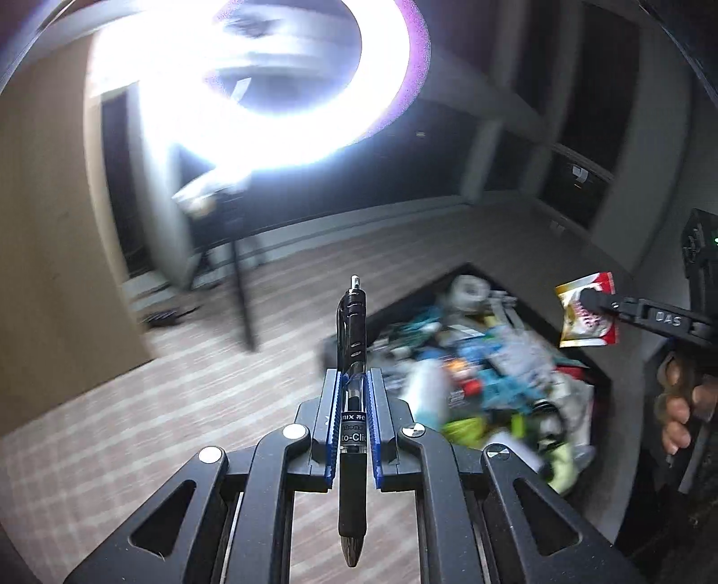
Determine whether the carpet located at 189,404 is located at a distance greater than 0.12 meters from the camera.
a: No
b: Yes
Answer: b
depth check: the spot at pixel 317,422 vs the spot at pixel 212,397, which is farther
a: the spot at pixel 212,397
b: the spot at pixel 317,422
Answer: a
dist the spot at pixel 392,261 to the carpet located at 189,404?
a: 0.21 meters
b: 0.39 meters
Answer: b
which one is more distant the spot at pixel 201,263 or the spot at pixel 300,504
a: the spot at pixel 300,504
b: the spot at pixel 201,263
Answer: b
Given the spot at pixel 448,359 and the spot at pixel 392,261, return the one farther from the camera.
a: the spot at pixel 392,261
b: the spot at pixel 448,359
Answer: a
distance camera the spot at pixel 129,332
a: 0.45 meters
b: 0.23 meters
c: 0.12 meters
Answer: b
The spot at pixel 448,359 and the spot at pixel 317,422: distance?
a: 0.24 meters
b: 0.11 meters
Answer: a
